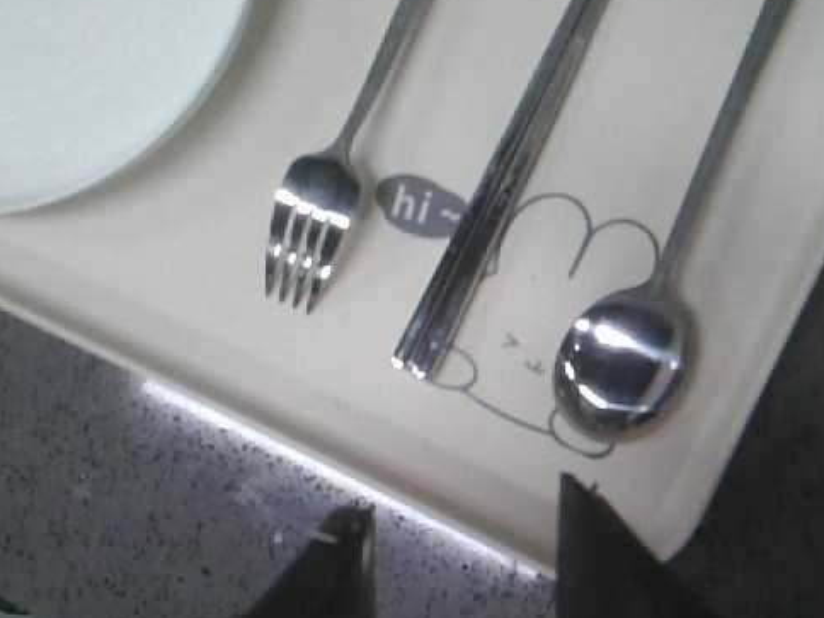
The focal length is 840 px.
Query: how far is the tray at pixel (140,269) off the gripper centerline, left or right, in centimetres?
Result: left 10.6 cm
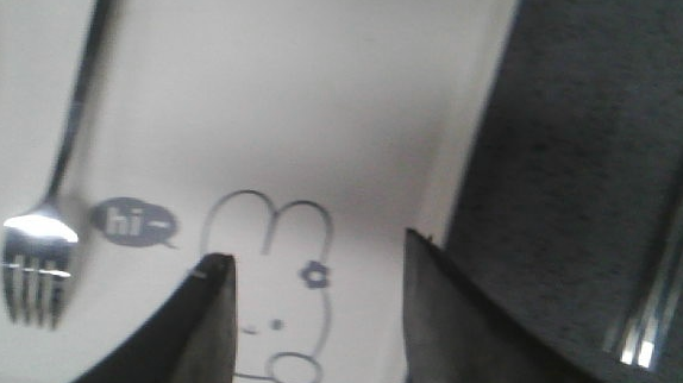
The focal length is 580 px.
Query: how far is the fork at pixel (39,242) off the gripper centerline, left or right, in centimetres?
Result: left 9.7 cm
